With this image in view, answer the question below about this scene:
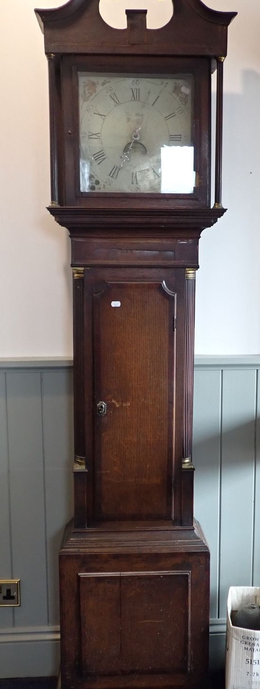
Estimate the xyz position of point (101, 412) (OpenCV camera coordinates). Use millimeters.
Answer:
(-84, 198, 1511)

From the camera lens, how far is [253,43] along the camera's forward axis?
1.68 metres

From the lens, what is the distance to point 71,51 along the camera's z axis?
1.37 metres

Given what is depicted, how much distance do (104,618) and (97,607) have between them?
0.04 m

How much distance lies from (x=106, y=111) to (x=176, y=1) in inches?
13.2

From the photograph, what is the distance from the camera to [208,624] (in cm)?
159

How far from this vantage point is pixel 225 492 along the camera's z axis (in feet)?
5.96

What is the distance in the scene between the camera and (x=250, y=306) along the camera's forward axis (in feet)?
5.89

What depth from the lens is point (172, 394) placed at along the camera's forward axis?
153 centimetres

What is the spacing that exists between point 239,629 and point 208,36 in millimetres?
1687

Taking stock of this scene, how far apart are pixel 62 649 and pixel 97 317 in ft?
3.34

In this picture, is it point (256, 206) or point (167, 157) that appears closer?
point (167, 157)

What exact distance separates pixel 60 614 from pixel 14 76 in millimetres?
1682

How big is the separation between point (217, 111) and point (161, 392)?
824mm

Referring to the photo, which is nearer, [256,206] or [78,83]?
[78,83]

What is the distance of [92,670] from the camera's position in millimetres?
1594

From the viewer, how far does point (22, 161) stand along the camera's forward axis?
1.68 metres

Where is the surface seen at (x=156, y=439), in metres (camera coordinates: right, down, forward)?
(0.08, 0.28, 1.54)

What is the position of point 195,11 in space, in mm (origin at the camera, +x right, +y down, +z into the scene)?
(174, -887, 1365)

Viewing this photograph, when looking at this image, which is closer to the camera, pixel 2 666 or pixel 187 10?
pixel 187 10

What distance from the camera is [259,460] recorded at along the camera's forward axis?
182cm
